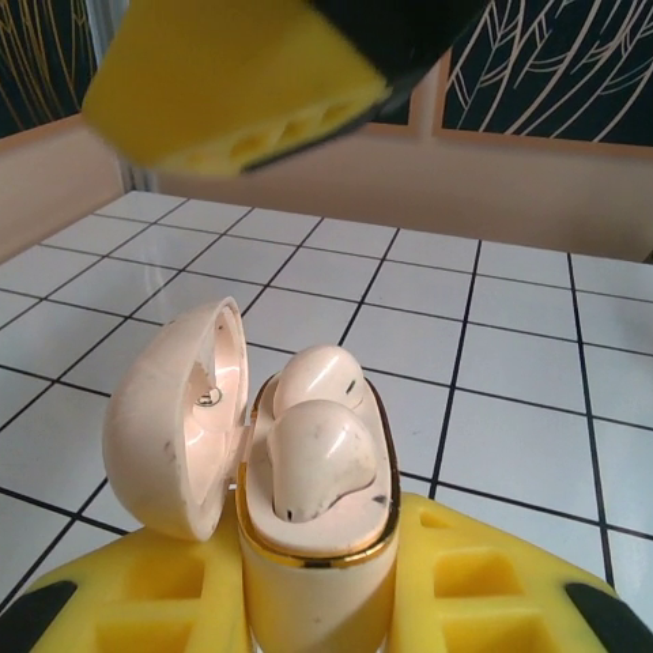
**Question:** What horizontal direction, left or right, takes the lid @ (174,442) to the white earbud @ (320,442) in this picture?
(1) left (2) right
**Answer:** (2) right

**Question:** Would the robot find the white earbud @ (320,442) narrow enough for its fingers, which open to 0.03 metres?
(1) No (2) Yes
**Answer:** (2) Yes

